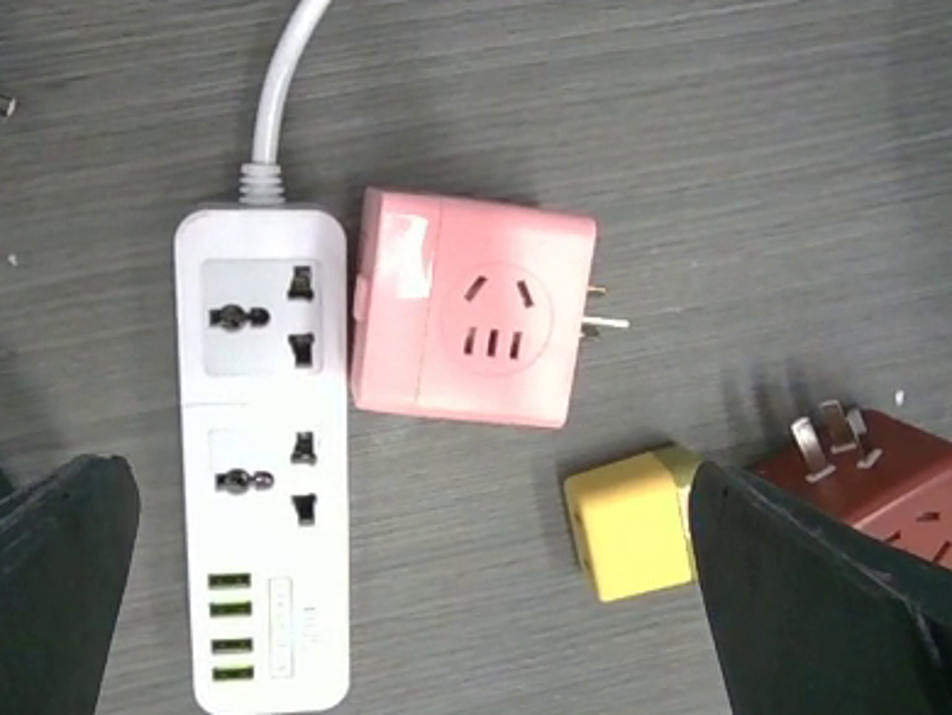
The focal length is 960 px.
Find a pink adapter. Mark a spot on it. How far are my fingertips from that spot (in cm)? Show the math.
Where the fingertips would meet: pixel (413, 479), depth ≈ 14.9 cm
Pink adapter: pixel (469, 311), depth ≈ 25.6 cm
Forward = object depth - fingertip depth = 25.6 - 14.9 = 10.7 cm
Right of the fingertips ≈ 1.3 cm
Down from the fingertips ≈ -3.2 cm
Total distance = √(forward² + right² + down²) = √(10.7² + 1.3² + (-3.2)²) = 11.2 cm
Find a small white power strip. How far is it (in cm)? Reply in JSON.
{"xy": [264, 479], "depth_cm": 28.7}
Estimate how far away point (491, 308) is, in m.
0.257
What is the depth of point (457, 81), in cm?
30.2
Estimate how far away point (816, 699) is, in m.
0.103
